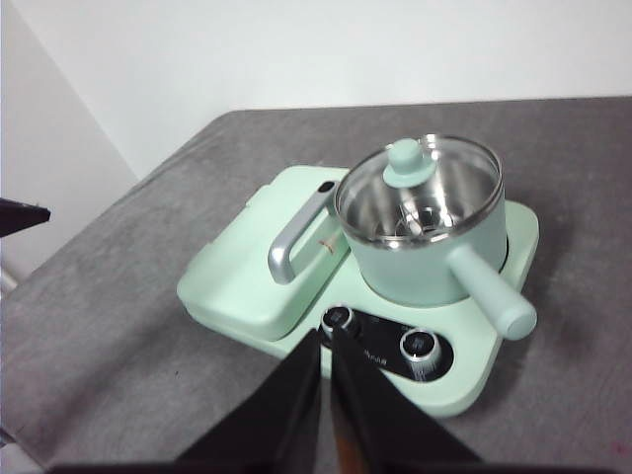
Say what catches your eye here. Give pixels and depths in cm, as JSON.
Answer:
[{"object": "steamer", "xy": [425, 238], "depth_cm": 37.0}]

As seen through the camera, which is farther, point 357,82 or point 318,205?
point 357,82

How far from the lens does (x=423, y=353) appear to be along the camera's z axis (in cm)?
37.1

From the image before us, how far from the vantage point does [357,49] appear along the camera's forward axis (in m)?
0.832

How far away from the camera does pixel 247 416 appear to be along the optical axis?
0.078 meters

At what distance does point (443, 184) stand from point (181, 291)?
31.6cm

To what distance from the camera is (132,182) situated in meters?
1.632

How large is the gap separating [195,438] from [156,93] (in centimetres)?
103.9

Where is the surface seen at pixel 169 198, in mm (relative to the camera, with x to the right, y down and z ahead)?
(-304, -72, 877)

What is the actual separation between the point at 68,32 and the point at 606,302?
1425mm

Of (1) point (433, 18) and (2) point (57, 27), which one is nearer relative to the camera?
(1) point (433, 18)

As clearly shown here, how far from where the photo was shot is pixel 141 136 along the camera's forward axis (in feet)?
4.768

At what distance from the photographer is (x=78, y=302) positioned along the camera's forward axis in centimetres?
71.7

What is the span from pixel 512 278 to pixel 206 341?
366 millimetres

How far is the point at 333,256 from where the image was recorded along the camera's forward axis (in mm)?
496

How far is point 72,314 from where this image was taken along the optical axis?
69.6cm

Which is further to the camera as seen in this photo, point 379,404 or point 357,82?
point 357,82

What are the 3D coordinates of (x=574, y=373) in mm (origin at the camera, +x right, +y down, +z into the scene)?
(218, 120, 389)
